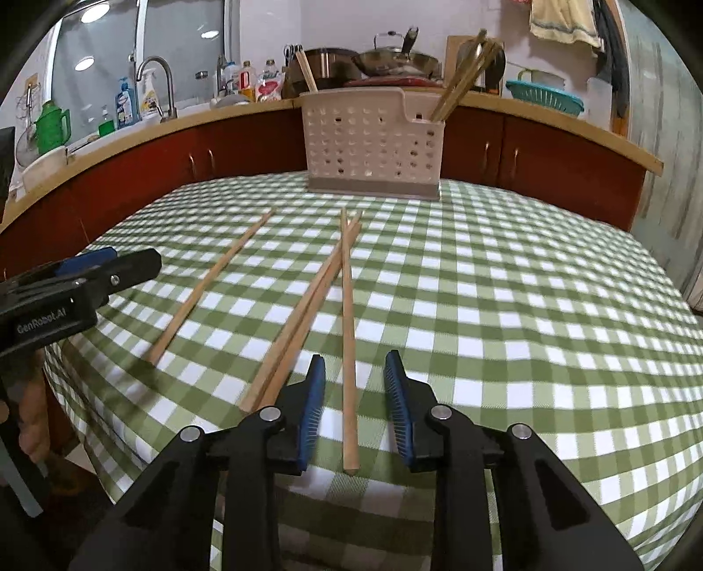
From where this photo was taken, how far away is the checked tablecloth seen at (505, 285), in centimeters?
18.4 cm
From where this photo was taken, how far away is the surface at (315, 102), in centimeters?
27.4 cm
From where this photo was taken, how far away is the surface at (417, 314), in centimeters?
16.3 cm
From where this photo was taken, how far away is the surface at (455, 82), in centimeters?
21.0 cm
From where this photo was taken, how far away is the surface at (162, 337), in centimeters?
14.7 cm
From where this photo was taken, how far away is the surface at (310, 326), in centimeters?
15.6 cm
